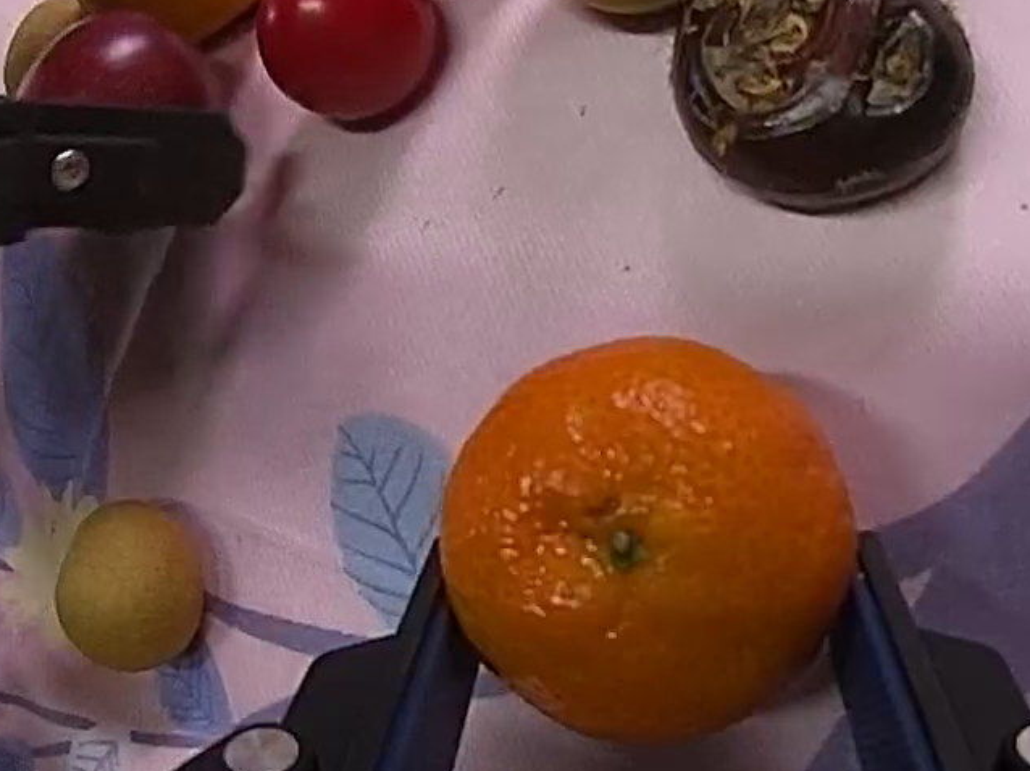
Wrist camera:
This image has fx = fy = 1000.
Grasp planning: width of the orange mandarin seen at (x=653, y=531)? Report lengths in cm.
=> Just about 4.3 cm.
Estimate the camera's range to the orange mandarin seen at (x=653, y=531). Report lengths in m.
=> Estimated at 0.093 m.
